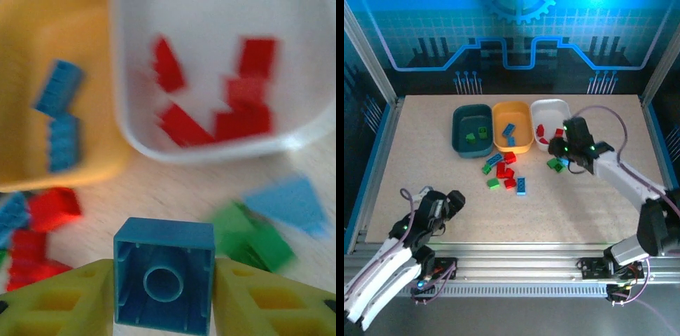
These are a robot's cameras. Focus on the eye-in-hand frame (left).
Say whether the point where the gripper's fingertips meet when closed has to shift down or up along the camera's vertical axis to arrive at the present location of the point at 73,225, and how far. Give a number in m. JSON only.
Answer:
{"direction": "down", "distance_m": 0.025}

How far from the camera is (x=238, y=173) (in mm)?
241

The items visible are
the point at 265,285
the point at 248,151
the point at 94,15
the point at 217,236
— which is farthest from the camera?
the point at 94,15

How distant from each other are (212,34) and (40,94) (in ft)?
0.649

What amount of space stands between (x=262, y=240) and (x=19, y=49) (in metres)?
0.353

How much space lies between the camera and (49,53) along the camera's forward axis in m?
0.346

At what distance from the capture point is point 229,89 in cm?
21.2

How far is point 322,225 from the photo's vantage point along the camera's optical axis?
0.607ft

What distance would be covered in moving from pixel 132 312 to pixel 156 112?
0.210 m

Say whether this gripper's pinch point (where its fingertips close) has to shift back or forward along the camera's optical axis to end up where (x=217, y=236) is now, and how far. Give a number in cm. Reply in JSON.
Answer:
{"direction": "forward", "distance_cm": 12.8}

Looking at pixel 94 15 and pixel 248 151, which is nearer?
pixel 248 151

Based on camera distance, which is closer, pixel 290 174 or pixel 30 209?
pixel 290 174

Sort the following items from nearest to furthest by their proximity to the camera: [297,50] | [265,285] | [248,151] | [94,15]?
[265,285] < [248,151] < [297,50] < [94,15]

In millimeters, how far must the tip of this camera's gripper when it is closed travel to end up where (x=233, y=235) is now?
136

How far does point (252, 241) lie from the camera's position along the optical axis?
0.655ft

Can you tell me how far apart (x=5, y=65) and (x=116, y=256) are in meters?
0.325

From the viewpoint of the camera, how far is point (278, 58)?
0.251 meters

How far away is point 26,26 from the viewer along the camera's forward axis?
0.338 m

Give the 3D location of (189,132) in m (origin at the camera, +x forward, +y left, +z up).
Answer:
(0.230, -0.018, 0.029)

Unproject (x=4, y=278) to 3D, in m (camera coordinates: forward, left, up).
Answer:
(0.298, 0.184, -0.125)

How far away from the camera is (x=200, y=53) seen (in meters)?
0.279

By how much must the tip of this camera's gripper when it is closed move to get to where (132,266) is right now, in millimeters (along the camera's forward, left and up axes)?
(2, 11, 1)

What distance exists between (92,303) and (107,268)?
0.018 meters

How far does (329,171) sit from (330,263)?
2.79 inches

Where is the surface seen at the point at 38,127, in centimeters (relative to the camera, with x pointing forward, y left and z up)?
(32.5, 15.6, 4.9)

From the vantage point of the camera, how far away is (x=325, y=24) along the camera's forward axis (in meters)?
0.203
